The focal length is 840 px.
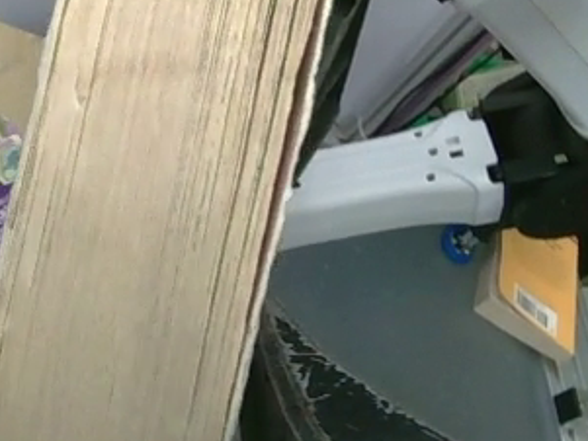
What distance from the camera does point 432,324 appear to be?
0.84 m

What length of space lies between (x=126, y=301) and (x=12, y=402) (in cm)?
1.6

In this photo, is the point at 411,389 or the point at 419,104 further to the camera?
the point at 419,104

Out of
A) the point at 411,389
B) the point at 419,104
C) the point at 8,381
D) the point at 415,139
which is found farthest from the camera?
the point at 419,104

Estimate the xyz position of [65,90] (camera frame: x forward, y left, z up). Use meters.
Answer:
(0.091, 0.026, 0.014)

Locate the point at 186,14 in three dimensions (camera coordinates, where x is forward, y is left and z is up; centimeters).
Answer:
(9.1, 1.2, 2.3)

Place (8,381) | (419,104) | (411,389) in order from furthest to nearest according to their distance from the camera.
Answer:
(419,104), (411,389), (8,381)

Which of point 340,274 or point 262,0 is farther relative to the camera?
point 340,274

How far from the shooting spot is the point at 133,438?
9.1 centimetres

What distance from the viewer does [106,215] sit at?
9.1 centimetres

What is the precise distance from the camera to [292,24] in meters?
0.09

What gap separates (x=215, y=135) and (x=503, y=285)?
823 mm

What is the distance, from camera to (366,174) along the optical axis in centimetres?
52.1

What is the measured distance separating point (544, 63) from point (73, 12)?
0.39 metres

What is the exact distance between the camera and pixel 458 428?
2.592ft

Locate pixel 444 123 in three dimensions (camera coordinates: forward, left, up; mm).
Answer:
(534, -91, 61)

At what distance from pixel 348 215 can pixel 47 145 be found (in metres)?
0.44

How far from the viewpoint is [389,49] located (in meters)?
0.84

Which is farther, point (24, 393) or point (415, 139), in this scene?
point (415, 139)

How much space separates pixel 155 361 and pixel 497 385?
31.37 inches

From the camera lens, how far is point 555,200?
0.53 metres

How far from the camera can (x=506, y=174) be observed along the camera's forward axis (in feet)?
1.72
